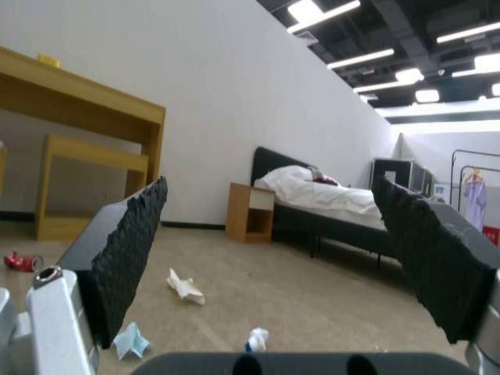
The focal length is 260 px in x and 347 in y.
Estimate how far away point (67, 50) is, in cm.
189.5
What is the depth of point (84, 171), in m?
2.010
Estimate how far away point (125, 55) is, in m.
2.149
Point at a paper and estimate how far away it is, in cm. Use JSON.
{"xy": [186, 289], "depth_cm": 113.8}
